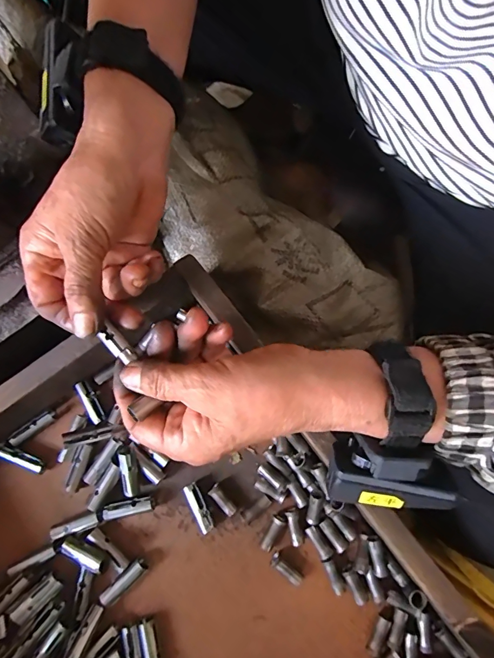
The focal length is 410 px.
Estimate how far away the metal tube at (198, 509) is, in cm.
31.3
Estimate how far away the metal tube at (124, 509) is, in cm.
31.3
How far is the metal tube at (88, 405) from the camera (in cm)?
33.1
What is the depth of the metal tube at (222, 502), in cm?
31.5
